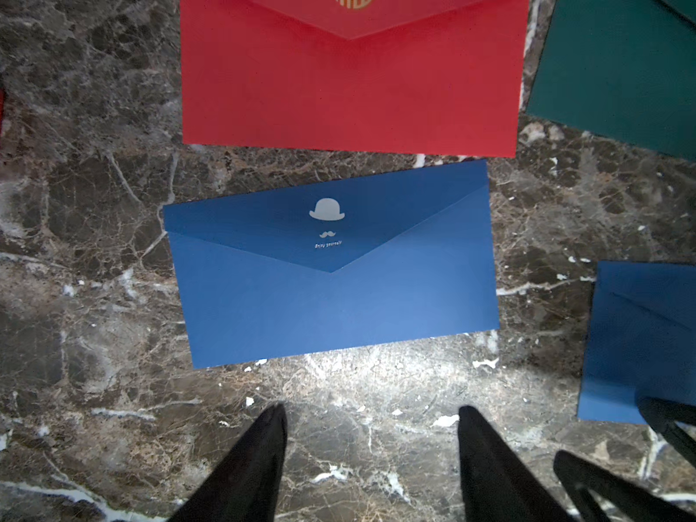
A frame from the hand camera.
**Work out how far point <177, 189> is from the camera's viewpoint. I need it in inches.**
8.1 in.

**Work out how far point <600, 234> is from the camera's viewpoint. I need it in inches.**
7.5 in.

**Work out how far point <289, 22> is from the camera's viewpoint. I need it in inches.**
7.3 in.

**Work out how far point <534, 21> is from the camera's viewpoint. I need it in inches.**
6.9 in.

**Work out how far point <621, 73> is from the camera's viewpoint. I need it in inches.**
6.9 in.

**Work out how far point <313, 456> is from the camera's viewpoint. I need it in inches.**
8.9 in.

